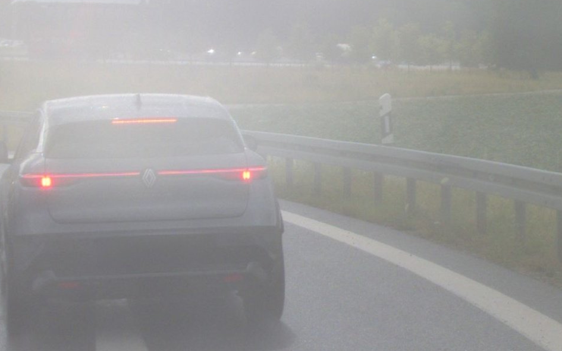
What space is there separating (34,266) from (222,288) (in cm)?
109

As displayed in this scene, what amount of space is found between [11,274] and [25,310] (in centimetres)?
23

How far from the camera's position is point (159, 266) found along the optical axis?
1189 cm

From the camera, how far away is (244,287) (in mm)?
11923

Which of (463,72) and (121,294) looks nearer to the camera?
(121,294)

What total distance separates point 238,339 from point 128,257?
0.83 meters

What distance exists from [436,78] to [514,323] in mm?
10071

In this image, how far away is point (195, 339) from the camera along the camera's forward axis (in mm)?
11903

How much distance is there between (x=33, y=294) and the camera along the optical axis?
11.8m

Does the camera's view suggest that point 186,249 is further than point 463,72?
No

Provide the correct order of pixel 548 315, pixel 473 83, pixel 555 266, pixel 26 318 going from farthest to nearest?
pixel 473 83 → pixel 555 266 → pixel 548 315 → pixel 26 318

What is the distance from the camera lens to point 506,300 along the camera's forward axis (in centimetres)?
1413

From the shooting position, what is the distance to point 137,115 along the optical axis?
11863mm

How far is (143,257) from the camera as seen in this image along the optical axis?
11892mm

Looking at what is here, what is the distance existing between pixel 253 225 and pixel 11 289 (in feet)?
4.75

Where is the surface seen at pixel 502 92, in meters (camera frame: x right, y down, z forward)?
(2.47, -0.92, 22.60)

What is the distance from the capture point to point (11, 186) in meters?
11.8

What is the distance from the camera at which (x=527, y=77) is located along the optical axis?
2250cm

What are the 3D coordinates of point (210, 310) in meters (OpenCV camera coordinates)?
(-0.41, 0.78, 11.95)

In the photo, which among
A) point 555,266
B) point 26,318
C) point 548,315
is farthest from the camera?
point 555,266

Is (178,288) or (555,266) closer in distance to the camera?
(178,288)

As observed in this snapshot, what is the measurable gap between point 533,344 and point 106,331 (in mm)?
2458

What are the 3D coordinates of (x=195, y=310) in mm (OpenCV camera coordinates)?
(-494, 779, 11891)
